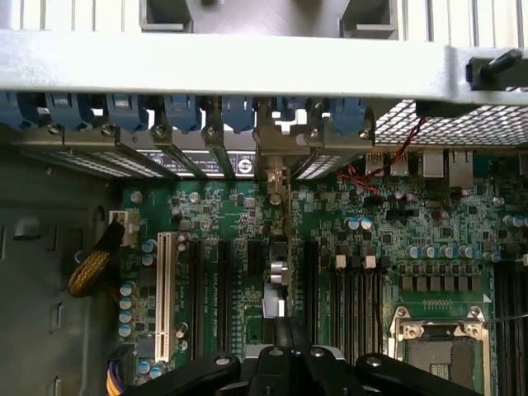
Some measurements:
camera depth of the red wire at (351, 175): 23.2 cm
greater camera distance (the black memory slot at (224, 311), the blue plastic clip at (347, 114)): The black memory slot
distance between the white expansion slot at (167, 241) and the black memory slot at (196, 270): 2.9 cm
